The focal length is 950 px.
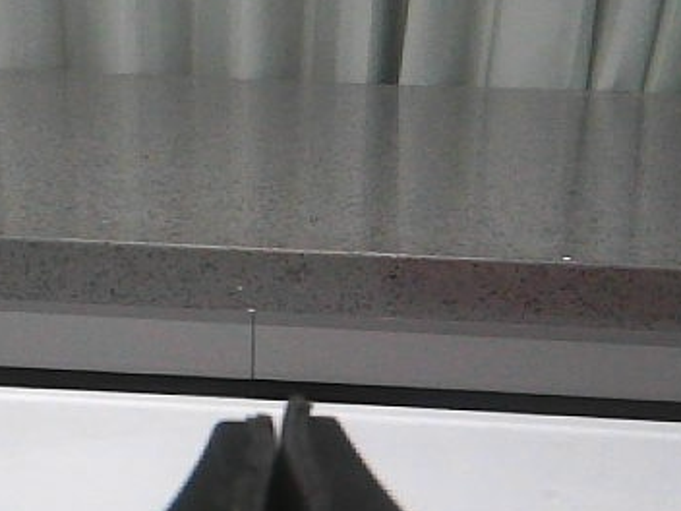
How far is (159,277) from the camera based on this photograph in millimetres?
548

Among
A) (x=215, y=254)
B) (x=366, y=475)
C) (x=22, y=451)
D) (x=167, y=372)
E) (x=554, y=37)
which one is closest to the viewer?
(x=366, y=475)

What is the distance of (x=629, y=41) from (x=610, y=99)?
0.306 ft

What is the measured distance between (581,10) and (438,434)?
2.341 ft

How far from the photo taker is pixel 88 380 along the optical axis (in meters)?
0.582

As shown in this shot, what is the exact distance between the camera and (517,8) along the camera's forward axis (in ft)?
3.689

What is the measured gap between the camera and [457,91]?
3.581 ft

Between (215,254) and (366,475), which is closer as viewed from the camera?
(366,475)

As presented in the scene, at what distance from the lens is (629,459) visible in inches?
20.99

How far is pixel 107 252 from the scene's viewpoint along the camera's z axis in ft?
1.780

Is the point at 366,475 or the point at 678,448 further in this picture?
the point at 678,448

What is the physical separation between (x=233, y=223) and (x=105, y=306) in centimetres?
9.4

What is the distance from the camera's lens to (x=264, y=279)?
547 millimetres

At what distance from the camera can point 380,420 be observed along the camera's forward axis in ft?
1.833

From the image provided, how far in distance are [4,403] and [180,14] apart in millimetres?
695

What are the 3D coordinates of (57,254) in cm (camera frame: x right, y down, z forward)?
(-16.5, -0.1, 54.3)

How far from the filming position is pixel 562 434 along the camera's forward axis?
55.7 centimetres

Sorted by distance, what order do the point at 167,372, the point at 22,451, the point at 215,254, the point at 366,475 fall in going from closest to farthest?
the point at 366,475, the point at 22,451, the point at 215,254, the point at 167,372

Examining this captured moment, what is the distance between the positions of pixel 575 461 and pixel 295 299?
0.178 meters

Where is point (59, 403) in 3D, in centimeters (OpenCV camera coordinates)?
(-16.8, 8.8, 55.6)

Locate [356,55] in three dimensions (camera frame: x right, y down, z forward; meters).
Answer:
(0.019, -0.239, 1.139)

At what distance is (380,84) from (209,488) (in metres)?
1.066

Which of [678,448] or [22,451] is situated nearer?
[22,451]
